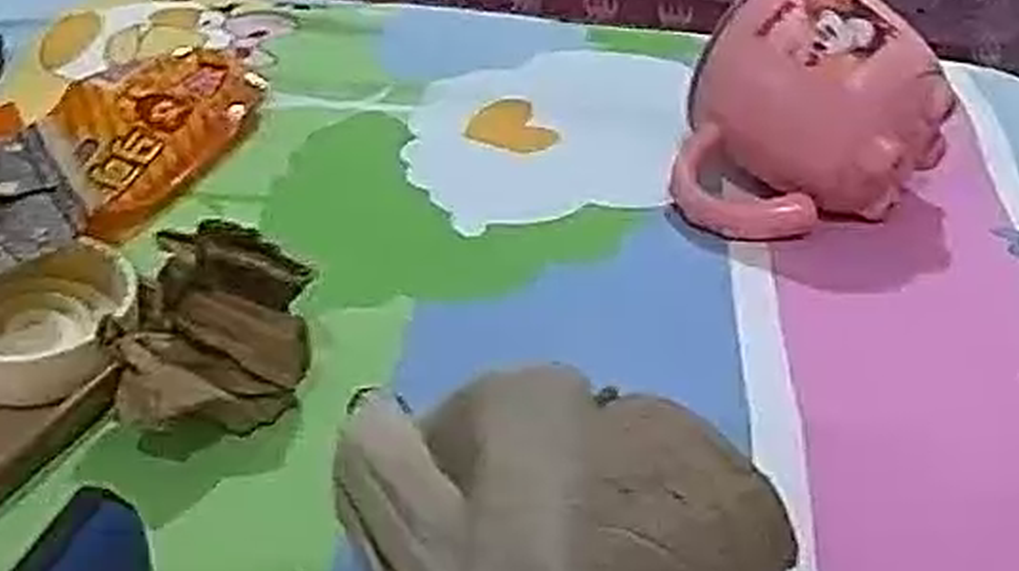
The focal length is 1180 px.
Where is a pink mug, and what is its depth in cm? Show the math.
Pixel: (816, 94)
Edge pixels: (713, 38), (887, 211)
Size in the image = sqrt((887 - 713)^2 + (211 - 38)^2) = 245 px
True size ≈ 8.4 cm
Distance from the camera = focal length * true size / size in the image = 1180 * 8.4 / 245 = 40.5 cm
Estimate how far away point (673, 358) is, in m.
0.327
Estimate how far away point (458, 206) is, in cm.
38.9
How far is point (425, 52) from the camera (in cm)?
47.3
